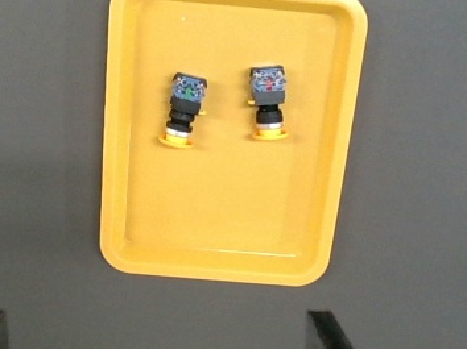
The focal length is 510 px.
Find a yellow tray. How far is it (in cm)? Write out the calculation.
Location: (236, 207)
Edges: (104, 121), (349, 140)
Apparent size = √((349 − 104)² + (140 − 121)²) = 246 px
True size ≈ 26.5 cm
Depth = focal length × true size / apparent size = 510 × 26.5 / 246 = 54.9 cm
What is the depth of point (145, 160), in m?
0.591
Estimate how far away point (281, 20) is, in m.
0.548
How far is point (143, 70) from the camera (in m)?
0.564
